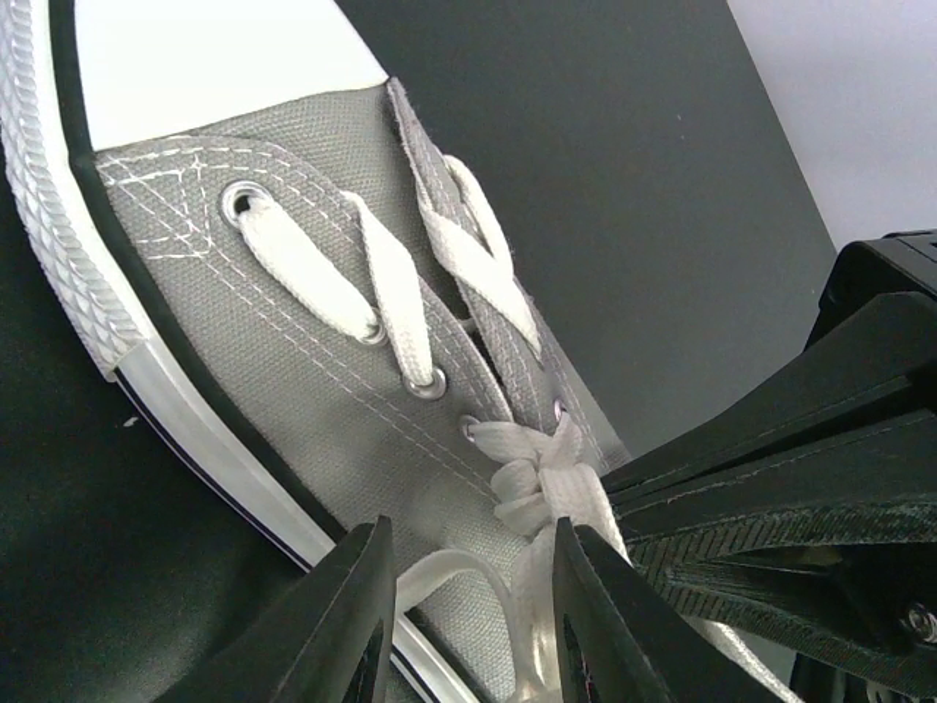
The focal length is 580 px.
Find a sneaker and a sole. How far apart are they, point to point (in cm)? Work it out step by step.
Sneaker: at (268, 257), depth ~ 10.5 cm
Sole: at (125, 325), depth ~ 10.3 cm
Gap across the image ~ 2.8 cm
Depth gap = 10.5 - 10.3 = 0.2 cm
Total distance = sqrt(gap across the image**2 + depth gap**2) = sqrt(2.8**2 + 0.2**2) = 2.8 cm
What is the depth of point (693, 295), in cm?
31.4
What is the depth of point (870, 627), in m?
0.108
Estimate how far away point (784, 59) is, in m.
0.503
